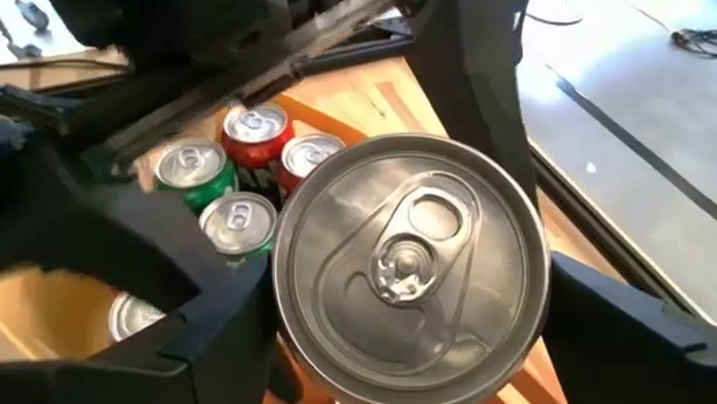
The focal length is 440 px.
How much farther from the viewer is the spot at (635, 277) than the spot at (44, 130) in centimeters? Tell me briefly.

Looks like 31.2 centimeters.

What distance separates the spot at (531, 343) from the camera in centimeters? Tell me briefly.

Looks like 8.7 centimeters.

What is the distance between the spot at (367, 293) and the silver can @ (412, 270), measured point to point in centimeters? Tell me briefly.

Approximately 1.1 centimeters.

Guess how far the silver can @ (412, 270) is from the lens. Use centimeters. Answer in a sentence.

It's 9.0 centimeters away.

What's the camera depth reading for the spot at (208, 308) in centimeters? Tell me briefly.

Somewhere near 7.5 centimeters.

